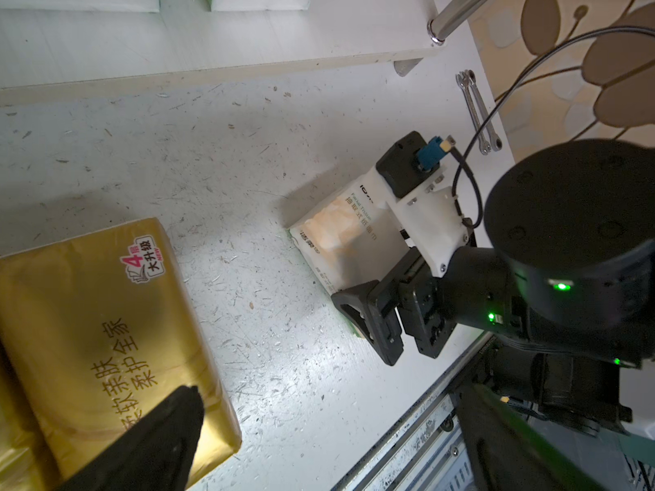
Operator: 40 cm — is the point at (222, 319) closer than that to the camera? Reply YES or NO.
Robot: YES
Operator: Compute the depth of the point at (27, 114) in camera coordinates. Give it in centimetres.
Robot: 20.4
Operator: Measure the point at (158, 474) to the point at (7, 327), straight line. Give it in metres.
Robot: 0.129
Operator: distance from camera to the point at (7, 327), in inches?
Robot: 5.5
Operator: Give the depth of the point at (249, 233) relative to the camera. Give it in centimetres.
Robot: 26.8
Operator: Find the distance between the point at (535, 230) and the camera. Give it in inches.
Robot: 4.3
